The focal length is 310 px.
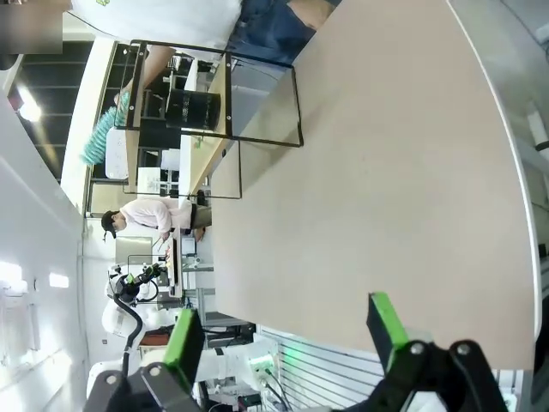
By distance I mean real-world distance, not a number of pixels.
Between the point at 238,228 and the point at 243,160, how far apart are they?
21.9 centimetres

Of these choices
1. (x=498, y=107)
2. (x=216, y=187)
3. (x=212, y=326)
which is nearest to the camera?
(x=498, y=107)

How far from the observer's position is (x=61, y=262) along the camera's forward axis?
392.2 centimetres

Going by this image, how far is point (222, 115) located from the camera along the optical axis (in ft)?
1.857

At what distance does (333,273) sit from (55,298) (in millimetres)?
4542

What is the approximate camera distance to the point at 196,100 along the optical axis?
1.974ft

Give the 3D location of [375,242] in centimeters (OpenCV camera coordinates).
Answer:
(14.0, 4.2, 41.7)

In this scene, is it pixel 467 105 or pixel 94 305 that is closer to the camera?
pixel 467 105

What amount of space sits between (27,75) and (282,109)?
20.676ft

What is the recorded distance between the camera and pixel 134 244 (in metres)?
5.546

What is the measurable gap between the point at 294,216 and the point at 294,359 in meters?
0.529

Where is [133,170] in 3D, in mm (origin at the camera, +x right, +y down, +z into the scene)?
(-342, -101, 690)

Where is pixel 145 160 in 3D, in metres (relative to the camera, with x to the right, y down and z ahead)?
(-2.491, -0.986, 5.541)

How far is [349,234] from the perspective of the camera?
0.471m

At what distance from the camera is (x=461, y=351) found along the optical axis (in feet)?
0.279

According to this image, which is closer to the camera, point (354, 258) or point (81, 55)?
point (354, 258)

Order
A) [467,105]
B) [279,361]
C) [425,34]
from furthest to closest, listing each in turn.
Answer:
1. [279,361]
2. [425,34]
3. [467,105]

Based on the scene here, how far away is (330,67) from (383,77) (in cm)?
14.8

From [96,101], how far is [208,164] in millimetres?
5853

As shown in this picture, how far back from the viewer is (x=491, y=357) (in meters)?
0.235

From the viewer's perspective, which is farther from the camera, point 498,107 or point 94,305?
point 94,305

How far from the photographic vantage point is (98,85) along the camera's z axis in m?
5.028

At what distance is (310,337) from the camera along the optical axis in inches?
22.27
